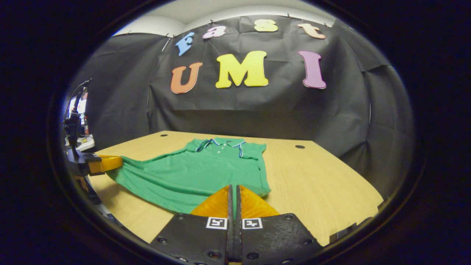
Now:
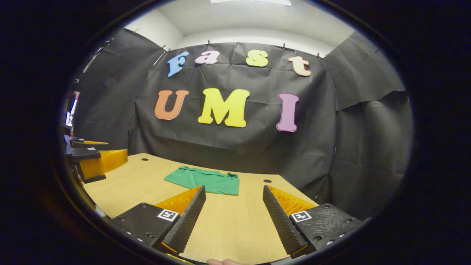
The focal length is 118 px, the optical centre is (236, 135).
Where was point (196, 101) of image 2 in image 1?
[211, 68]
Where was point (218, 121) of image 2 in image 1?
[237, 83]
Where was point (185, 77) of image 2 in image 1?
[196, 52]
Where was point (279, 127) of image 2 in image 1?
[307, 83]
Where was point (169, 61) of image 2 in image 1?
[177, 43]
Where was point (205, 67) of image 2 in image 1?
[214, 40]
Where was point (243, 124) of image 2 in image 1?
[265, 82]
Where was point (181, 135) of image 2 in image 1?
[200, 105]
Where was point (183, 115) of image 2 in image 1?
[200, 85]
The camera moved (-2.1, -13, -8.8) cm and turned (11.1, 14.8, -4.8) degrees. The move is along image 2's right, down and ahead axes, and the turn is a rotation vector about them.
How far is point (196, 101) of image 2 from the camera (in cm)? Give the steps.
In image 1: (211, 68)
Lens distortion: too large to triangulate
Depth ≈ 84.6 cm
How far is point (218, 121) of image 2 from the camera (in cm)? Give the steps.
In image 1: (237, 83)
Lens distortion: too large to triangulate
Depth ≈ 82.9 cm
